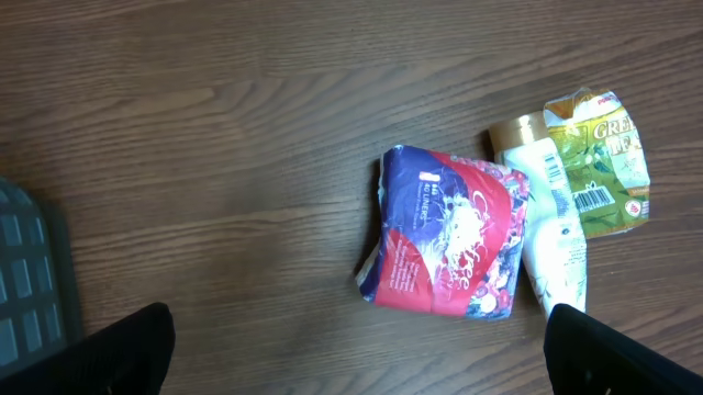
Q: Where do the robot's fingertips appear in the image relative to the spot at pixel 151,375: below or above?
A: above
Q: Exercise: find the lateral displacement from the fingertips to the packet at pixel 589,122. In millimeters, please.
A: right by 210 mm
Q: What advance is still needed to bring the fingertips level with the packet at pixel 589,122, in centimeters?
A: 24.2 cm
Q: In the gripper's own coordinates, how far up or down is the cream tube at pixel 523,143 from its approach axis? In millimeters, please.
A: down by 23 mm
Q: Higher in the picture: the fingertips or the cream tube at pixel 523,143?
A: the cream tube at pixel 523,143
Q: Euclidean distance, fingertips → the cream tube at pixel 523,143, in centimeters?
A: 28.2 cm
